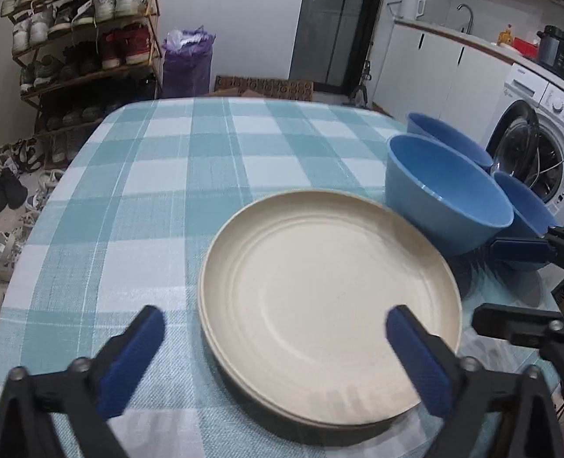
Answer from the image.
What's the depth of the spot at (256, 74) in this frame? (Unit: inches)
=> Somewhere near 43.7 in.
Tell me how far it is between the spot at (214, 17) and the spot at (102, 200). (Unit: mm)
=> 1076 mm
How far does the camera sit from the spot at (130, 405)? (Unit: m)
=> The camera is 0.121 m from the spot at (130, 405).
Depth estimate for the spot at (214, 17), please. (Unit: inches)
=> 33.9 in from the camera.
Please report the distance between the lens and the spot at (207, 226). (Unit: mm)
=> It's 243 mm away.
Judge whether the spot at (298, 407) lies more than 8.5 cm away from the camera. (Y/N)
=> Y
